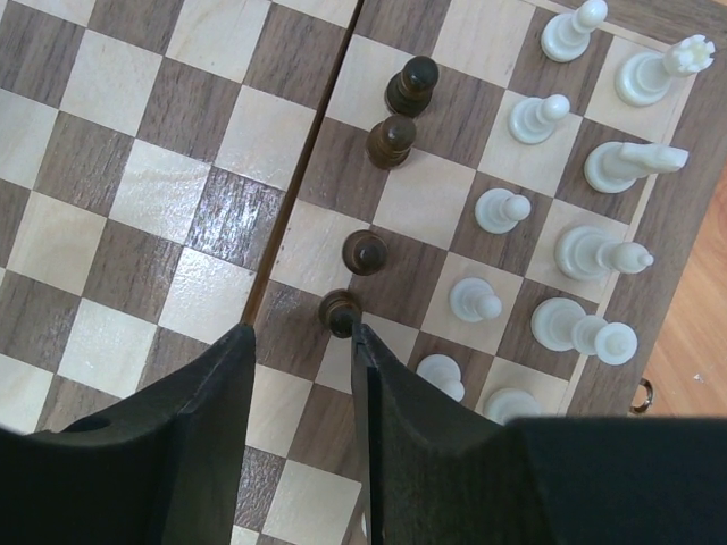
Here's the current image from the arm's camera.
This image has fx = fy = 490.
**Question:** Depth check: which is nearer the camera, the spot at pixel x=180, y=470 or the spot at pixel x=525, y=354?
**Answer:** The spot at pixel x=180, y=470.

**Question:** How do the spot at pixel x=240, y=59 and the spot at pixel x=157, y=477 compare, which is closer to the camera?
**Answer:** Should be the spot at pixel x=157, y=477.

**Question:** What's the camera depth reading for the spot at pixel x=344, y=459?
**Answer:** Depth: 7.2 in.

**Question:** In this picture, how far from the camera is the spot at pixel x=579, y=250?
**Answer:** It's 6.9 in away.

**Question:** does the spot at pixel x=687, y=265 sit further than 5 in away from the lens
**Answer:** Yes

